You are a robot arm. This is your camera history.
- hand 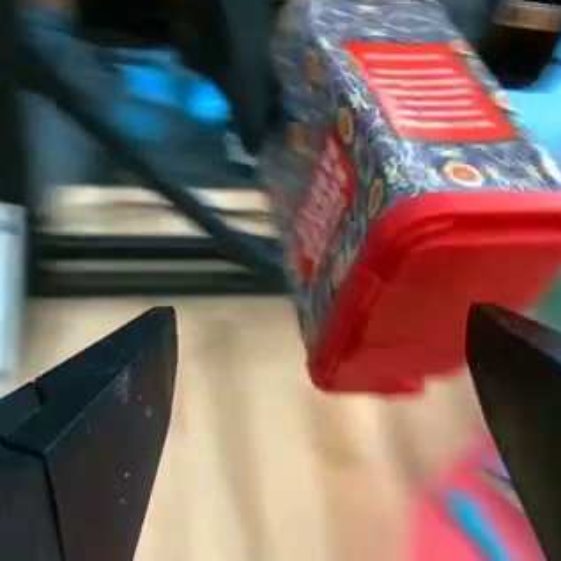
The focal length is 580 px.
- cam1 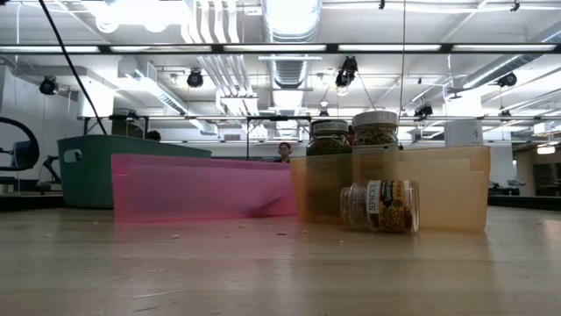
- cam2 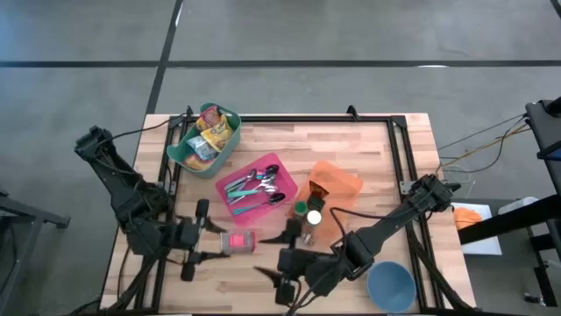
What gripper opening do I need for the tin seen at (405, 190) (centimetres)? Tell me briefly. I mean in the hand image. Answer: Close to 5.6 centimeters.
